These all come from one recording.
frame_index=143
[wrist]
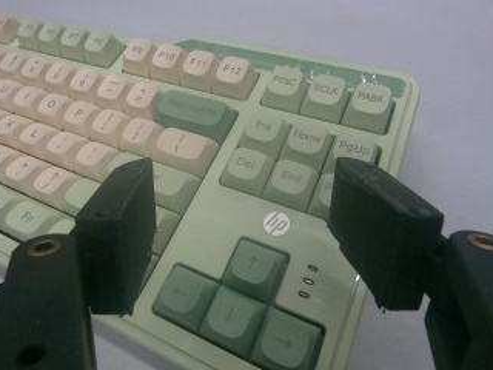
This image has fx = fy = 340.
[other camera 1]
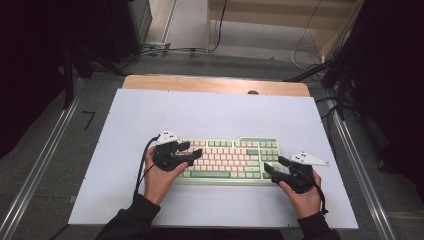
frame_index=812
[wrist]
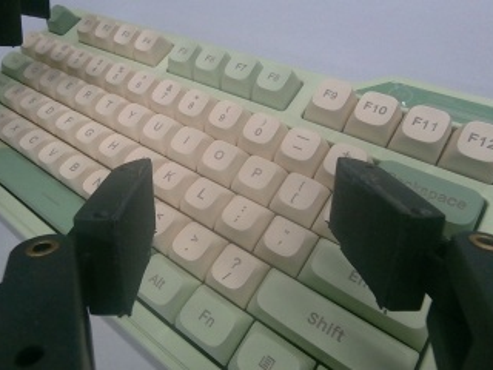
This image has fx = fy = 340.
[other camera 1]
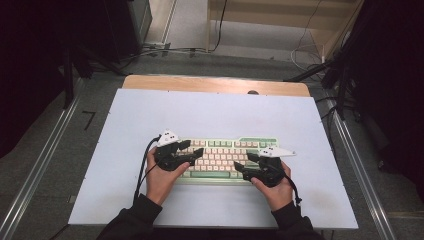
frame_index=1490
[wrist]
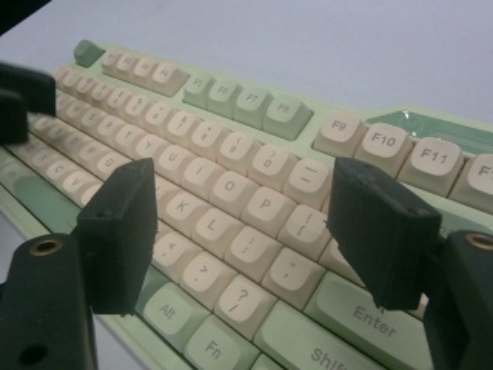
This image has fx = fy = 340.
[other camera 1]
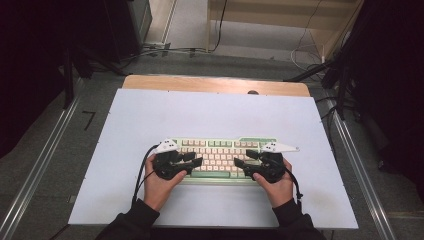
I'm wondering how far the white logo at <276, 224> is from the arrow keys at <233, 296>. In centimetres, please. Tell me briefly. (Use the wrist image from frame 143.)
It comes to 3.2 cm.
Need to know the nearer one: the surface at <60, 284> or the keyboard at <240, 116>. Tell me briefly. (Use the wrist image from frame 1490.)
It looks like the surface at <60, 284> is nearer.
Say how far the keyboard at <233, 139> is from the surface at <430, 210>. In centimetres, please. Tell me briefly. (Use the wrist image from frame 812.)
Best guess: 9.2 cm.
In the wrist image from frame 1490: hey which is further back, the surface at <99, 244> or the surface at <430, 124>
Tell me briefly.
The more distant is the surface at <430, 124>.
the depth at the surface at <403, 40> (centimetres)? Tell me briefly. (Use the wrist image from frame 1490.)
The camera is 22.9 cm from the surface at <403, 40>.
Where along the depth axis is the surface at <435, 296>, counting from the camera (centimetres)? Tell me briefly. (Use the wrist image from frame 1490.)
Close to 7.0 cm.
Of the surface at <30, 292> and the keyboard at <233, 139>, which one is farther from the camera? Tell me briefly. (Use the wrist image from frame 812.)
I'd go with the keyboard at <233, 139>.
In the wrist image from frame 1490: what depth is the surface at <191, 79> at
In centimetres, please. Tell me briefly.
The depth is 19.0 cm.
